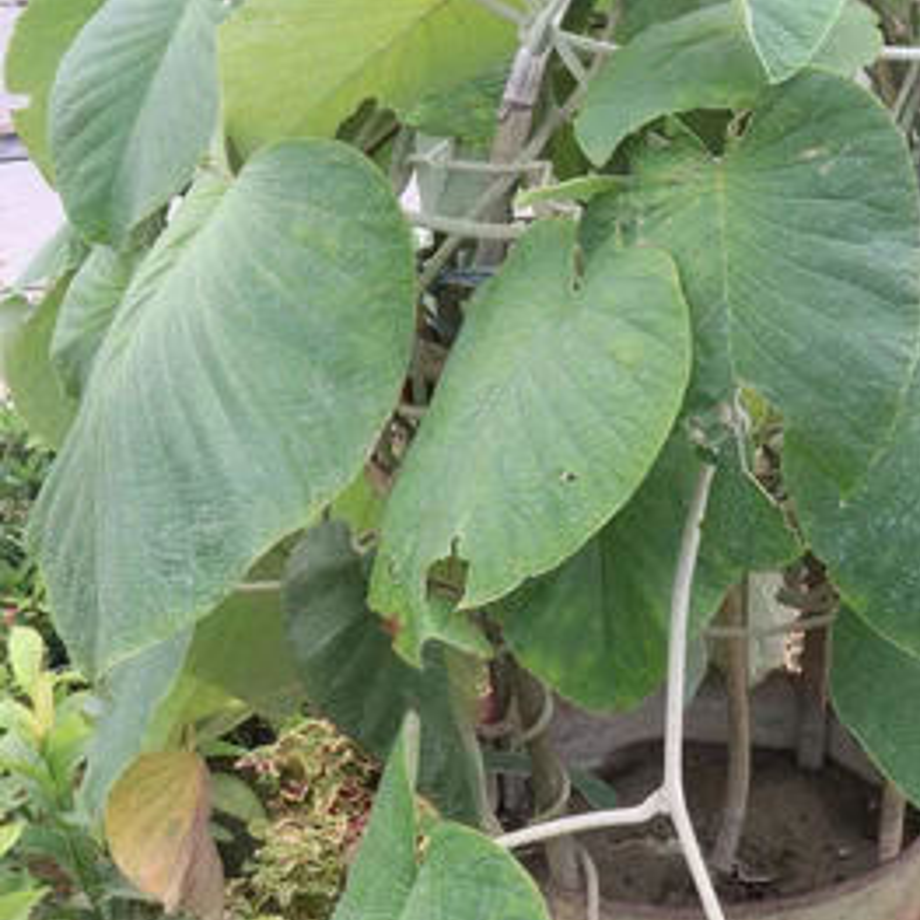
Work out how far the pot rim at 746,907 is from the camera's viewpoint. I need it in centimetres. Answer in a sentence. The pot rim at 746,907 sits 271 cm from the camera.
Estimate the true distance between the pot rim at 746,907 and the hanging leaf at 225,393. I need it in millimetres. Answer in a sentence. distance from the pot rim at 746,907 to the hanging leaf at 225,393 is roughly 825 mm
